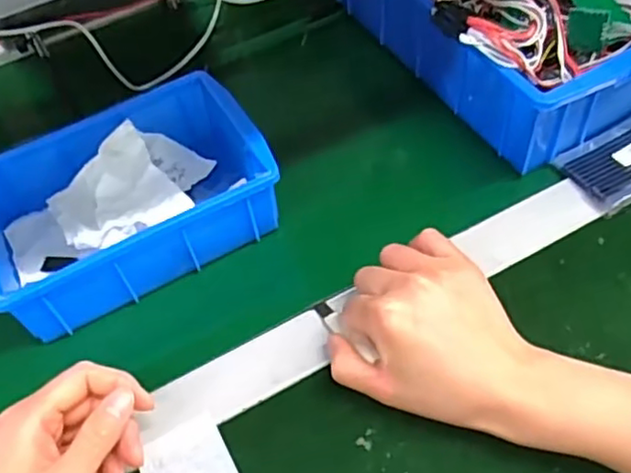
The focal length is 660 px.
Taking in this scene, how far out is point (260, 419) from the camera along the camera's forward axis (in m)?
0.401

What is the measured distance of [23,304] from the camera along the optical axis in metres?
0.405

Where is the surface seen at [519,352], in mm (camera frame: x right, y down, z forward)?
(115, 65, 368)

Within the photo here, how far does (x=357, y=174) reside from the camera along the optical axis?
62.8 centimetres

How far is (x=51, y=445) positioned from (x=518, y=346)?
258 millimetres

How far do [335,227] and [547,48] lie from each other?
10.12 inches

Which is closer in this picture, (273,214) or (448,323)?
(448,323)

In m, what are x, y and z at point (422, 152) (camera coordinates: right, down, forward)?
(0.096, -0.075, 0.587)

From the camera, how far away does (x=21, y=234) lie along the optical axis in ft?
1.605

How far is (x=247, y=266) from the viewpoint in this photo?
2.030 ft

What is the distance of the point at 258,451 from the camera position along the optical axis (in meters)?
0.389

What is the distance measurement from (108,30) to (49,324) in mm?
296

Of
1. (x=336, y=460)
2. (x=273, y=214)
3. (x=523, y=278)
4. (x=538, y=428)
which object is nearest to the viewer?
(x=538, y=428)

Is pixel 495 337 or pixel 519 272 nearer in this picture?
pixel 495 337

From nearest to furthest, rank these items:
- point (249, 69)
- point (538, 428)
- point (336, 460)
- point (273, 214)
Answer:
point (538, 428), point (336, 460), point (273, 214), point (249, 69)

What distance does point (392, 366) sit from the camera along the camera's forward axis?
369 millimetres

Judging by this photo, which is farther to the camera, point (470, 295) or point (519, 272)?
point (519, 272)

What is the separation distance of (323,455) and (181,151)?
253mm

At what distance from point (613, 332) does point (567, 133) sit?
0.151 meters

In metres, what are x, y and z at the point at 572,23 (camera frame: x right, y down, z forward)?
(0.181, -0.150, 0.458)

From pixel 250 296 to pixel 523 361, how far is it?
32.0 centimetres

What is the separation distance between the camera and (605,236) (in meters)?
0.450

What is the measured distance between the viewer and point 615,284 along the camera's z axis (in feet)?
1.405
